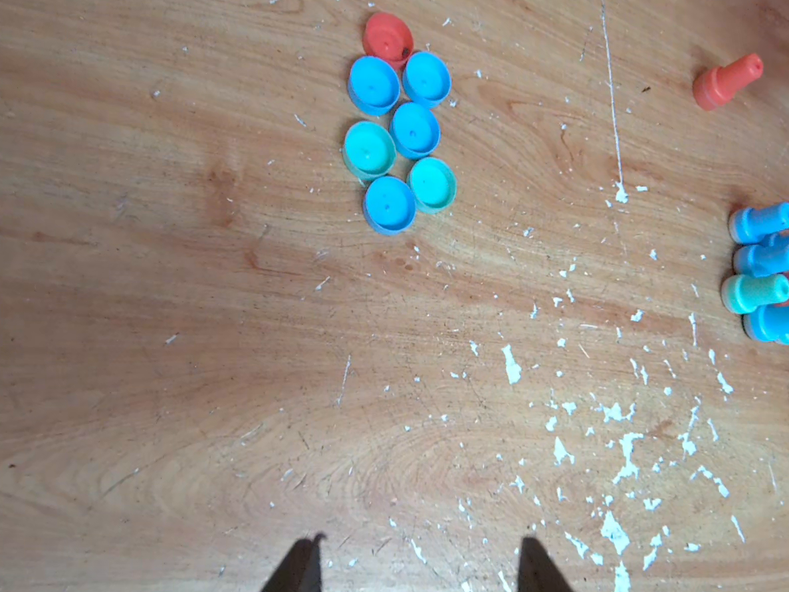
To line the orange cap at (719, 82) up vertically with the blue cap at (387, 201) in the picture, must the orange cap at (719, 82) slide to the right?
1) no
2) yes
1)
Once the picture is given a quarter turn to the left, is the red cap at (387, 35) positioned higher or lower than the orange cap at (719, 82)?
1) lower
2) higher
1)
